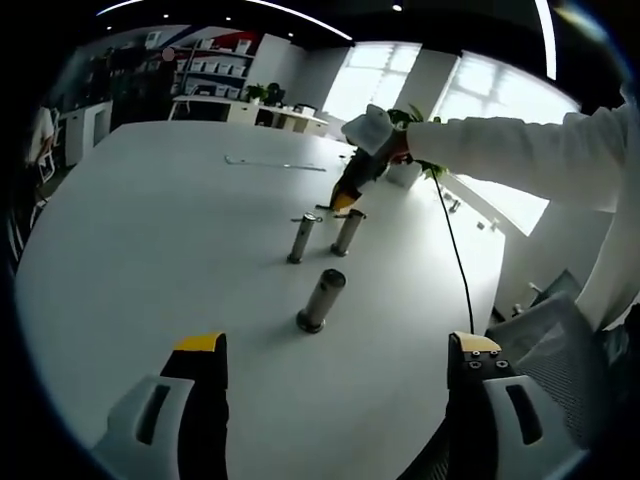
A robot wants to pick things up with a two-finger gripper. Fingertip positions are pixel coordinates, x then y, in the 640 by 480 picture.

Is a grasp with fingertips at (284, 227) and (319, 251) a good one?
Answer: Yes

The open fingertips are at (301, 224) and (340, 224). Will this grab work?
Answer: No

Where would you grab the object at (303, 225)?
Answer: [[287, 233], [317, 244]]

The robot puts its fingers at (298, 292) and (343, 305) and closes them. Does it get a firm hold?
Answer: Yes

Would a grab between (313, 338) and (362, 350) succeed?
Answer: No

